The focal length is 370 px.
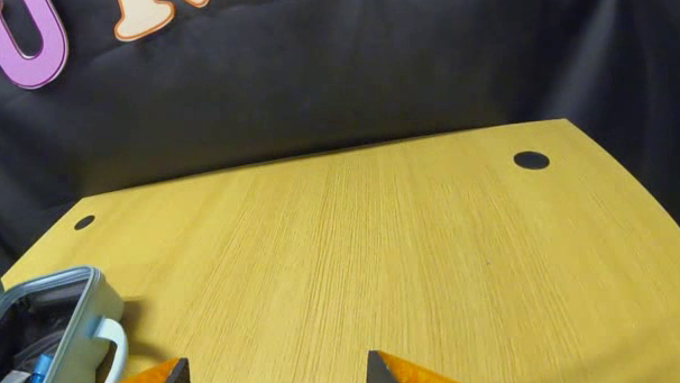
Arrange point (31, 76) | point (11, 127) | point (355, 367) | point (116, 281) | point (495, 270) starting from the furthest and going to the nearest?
point (11, 127) > point (31, 76) > point (116, 281) > point (495, 270) > point (355, 367)

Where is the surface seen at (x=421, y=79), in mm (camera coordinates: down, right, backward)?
(-221, 148, -593)

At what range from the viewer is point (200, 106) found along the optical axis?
0.61 m

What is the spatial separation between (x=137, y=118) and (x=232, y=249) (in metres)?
0.38

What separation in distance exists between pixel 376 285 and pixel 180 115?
1.637 feet

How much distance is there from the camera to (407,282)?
0.36m

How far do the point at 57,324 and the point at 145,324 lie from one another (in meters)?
0.14

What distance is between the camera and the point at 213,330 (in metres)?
0.34

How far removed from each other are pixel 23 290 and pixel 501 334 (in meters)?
0.58

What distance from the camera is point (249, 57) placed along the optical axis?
0.56 metres

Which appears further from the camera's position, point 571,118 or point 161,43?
point 571,118

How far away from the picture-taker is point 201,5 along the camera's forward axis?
1.662ft

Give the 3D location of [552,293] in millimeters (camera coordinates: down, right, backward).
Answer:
(108, 218, -302)

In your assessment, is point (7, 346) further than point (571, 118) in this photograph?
No

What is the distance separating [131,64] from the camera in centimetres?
54.8

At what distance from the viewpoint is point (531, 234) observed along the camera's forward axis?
38.4 centimetres

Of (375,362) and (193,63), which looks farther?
(193,63)

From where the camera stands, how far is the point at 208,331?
1.118ft

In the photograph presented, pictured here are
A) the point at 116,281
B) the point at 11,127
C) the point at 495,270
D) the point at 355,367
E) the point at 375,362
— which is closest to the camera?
the point at 375,362

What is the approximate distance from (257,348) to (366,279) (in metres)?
0.14

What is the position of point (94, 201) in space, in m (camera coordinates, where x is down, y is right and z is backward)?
(0.019, -0.576, -0.712)

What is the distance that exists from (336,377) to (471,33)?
1.994ft

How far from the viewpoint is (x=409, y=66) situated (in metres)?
0.58
